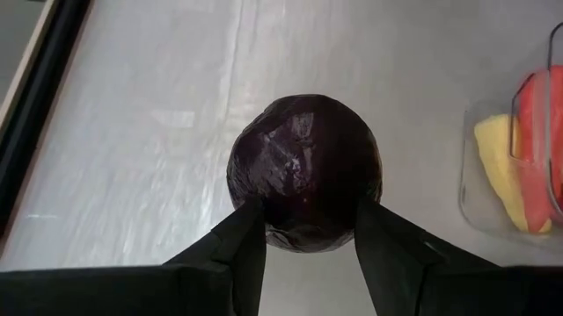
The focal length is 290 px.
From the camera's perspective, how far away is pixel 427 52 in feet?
1.07

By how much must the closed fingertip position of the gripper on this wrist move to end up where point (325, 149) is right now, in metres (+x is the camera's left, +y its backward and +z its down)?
(-0.004, 0.013, -0.023)

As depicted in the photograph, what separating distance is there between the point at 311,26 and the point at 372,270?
305 millimetres

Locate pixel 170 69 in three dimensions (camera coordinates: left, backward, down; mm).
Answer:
(121, -301, -97)

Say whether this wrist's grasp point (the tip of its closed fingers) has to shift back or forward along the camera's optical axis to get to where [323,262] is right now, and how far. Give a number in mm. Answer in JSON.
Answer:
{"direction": "forward", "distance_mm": 151}

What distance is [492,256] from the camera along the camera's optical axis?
0.27 metres

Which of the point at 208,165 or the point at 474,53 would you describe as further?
the point at 474,53

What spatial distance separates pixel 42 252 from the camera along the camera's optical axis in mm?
248

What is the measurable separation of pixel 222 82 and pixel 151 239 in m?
0.17

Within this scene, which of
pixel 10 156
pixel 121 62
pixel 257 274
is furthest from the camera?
pixel 121 62

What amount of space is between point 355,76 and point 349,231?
0.24m

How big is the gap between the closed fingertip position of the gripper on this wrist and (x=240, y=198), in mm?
29

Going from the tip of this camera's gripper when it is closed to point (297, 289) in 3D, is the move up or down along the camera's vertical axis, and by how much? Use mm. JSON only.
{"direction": "down", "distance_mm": 95}

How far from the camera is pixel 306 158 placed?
96mm

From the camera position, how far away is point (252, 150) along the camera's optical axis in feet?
0.35

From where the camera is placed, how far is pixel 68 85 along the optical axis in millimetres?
288

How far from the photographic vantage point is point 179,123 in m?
0.29

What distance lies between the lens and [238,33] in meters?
0.32

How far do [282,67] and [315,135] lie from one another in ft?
0.76

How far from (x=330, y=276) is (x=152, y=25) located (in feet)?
1.06

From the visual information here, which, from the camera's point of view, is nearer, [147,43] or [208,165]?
[208,165]

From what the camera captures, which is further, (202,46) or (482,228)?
(202,46)

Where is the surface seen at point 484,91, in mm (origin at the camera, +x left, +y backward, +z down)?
(-225, -317, -78)

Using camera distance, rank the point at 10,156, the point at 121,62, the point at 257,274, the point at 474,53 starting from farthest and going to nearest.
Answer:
the point at 474,53 → the point at 121,62 → the point at 10,156 → the point at 257,274

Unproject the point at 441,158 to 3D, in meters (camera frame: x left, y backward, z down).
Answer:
(-0.162, -0.293, -0.003)

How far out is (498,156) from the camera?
26.2 centimetres

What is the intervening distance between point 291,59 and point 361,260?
10.38 inches
